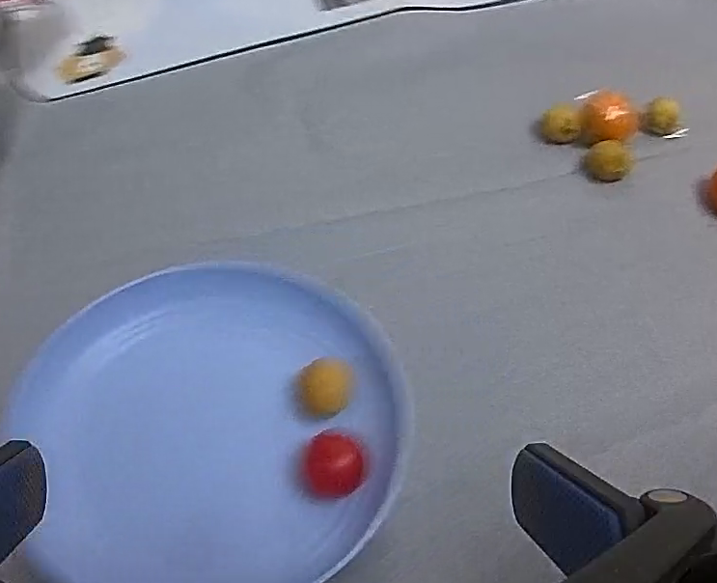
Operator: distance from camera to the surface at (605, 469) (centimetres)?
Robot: 32.7 centimetres
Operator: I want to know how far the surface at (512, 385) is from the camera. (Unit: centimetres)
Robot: 36.1 centimetres
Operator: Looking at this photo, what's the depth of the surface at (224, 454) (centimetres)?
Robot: 33.5 centimetres
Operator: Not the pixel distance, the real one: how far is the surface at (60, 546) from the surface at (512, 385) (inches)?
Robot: 9.2 inches
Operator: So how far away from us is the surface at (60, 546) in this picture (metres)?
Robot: 0.295 metres
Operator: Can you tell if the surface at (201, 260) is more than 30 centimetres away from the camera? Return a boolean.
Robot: true
